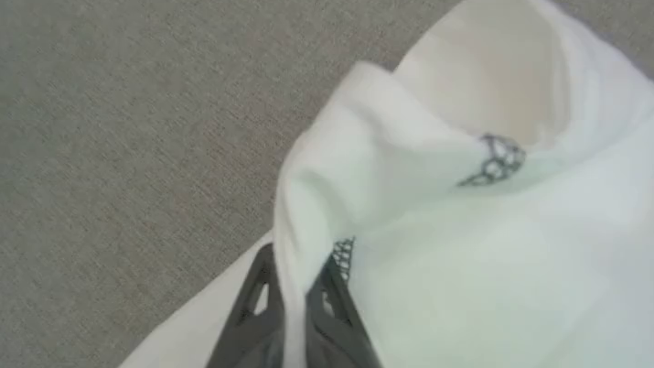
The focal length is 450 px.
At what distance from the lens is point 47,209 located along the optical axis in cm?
17.0

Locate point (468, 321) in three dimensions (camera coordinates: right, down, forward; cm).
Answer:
(4.0, 3.9, 12.9)

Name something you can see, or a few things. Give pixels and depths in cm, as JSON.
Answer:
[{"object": "white thin-fabric long-sleeved shirt", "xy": [560, 298], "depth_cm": 13.6}]

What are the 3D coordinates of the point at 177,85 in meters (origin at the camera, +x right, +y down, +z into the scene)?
(-0.063, -0.042, 0.188)

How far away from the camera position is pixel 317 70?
186 mm

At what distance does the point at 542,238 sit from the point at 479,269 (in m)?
0.021

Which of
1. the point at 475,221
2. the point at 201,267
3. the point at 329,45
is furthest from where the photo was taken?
the point at 329,45

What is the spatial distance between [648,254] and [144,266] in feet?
0.538

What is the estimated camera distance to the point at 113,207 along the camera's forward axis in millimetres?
168

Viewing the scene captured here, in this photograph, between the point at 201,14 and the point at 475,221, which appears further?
the point at 201,14

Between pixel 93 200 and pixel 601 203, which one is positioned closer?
pixel 601 203

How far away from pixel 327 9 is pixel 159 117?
3.36 inches

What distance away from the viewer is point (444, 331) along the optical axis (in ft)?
0.415

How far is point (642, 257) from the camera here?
141 mm

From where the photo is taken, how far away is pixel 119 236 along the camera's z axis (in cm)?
16.4

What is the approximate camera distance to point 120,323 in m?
0.152

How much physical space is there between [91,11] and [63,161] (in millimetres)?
79

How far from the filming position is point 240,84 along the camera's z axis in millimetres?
186
